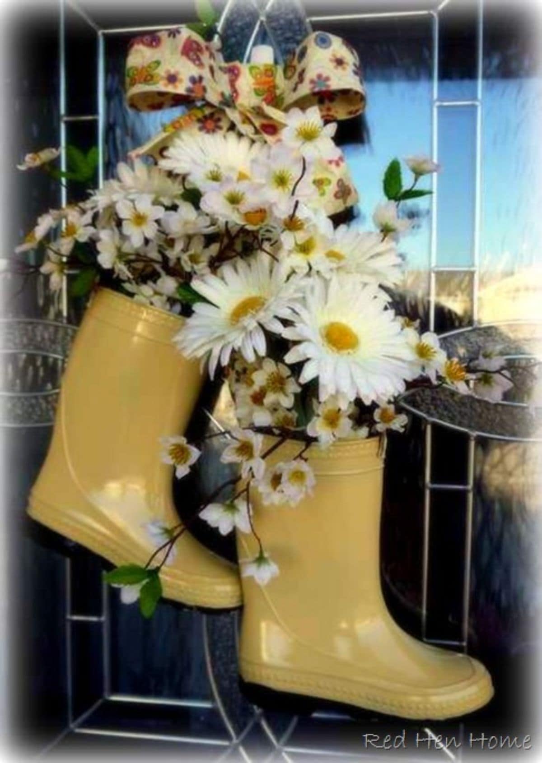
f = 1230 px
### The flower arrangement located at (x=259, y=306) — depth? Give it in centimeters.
88.5 cm.

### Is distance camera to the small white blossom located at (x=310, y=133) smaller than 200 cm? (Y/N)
Y.

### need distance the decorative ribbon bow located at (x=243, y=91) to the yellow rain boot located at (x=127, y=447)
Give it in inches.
12.9 in.

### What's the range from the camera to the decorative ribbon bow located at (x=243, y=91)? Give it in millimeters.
1075 mm.

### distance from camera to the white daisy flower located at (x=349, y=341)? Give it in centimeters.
87.9 cm.

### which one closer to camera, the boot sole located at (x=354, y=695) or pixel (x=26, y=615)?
The boot sole located at (x=354, y=695).

